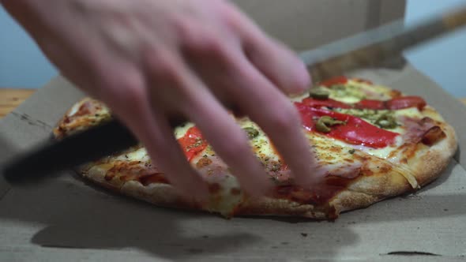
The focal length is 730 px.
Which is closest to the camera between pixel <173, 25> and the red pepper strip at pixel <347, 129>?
pixel <173, 25>

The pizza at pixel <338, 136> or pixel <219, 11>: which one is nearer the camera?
pixel <219, 11>

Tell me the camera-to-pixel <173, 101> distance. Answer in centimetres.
32.8

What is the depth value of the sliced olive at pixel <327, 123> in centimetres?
58.0

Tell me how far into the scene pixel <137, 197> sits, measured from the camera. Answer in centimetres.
51.8

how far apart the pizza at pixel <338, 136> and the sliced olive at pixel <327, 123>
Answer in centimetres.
1.8

